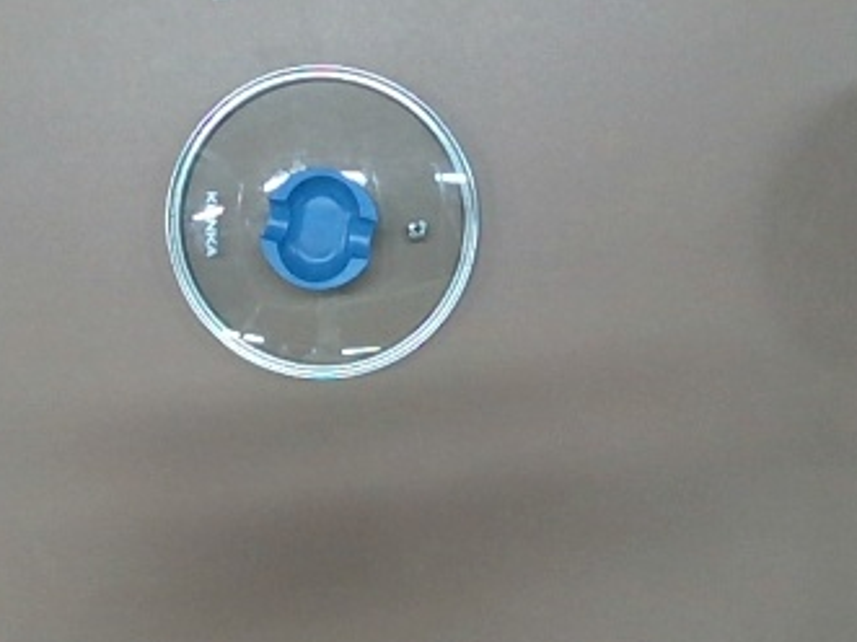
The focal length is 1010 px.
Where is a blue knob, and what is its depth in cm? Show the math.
Position in the image: (322, 216)
Endpoints: (308, 287), (330, 170)
Size in the image = √((330 - 308)² + (287 - 170)²) = 119 px
Physical size ≈ 6.0 cm
Distance = focal length × physical size / size in the image = 1010 × 6.0 / 119 = 50.9 cm
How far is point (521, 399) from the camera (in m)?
0.569
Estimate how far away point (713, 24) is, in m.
0.537
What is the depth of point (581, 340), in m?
0.563
